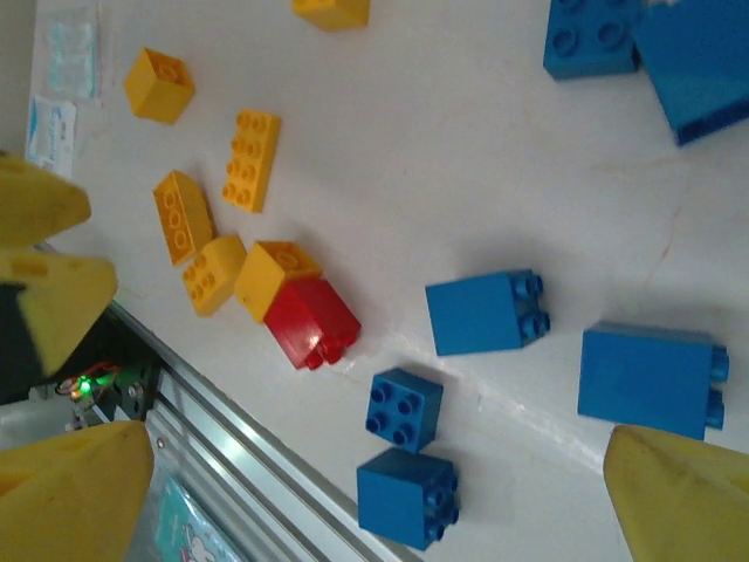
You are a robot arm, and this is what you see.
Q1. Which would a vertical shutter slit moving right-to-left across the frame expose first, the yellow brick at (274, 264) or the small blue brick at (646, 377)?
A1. the small blue brick

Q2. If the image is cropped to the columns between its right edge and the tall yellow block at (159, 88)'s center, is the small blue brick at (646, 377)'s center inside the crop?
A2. yes

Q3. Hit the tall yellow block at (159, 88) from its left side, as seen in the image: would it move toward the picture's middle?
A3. yes

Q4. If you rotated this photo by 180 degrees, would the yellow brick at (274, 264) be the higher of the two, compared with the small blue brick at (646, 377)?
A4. no

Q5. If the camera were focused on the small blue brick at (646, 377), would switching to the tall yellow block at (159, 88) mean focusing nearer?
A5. no

